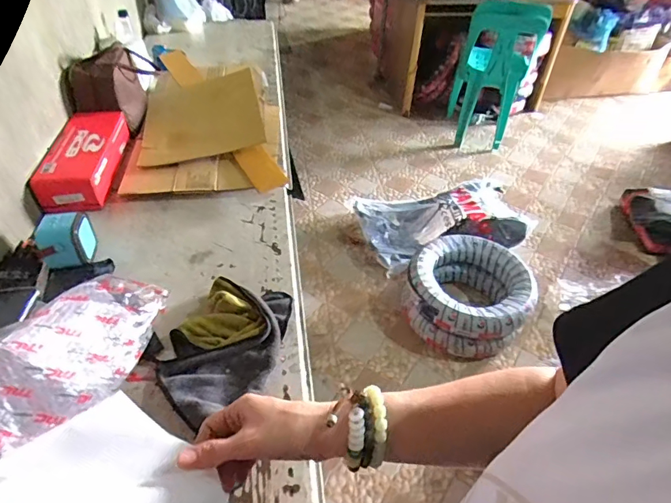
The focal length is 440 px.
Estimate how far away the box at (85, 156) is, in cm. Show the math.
Edges: (97, 112), (59, 212)
Actual size ≈ 25.3 cm
Apparent size = √((97 − 59)² + (212 − 112)²) = 107 px
Distance = focal length × actual size / apparent size = 440 × 25.3 / 107 = 104.0 cm
